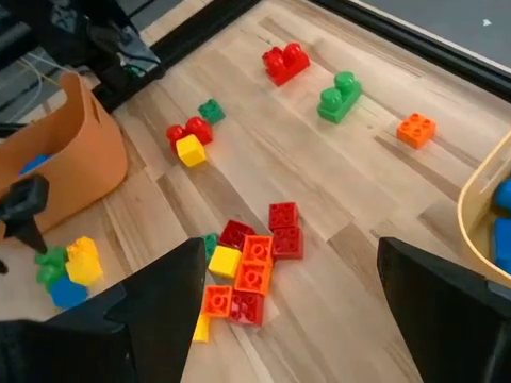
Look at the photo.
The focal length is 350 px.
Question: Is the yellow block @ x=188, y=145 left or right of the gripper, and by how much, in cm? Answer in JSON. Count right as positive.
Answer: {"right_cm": -11.9}

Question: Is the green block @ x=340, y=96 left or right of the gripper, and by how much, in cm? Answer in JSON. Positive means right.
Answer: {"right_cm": 9.0}

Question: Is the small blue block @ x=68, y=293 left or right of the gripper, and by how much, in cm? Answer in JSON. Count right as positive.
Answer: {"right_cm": -26.3}

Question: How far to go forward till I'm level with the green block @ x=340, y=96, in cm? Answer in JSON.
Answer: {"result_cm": 37.5}

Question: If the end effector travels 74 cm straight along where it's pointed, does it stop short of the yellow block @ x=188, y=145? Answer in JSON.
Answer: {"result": false}

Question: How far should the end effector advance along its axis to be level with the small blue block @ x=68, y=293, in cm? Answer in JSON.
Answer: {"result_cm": 27.2}

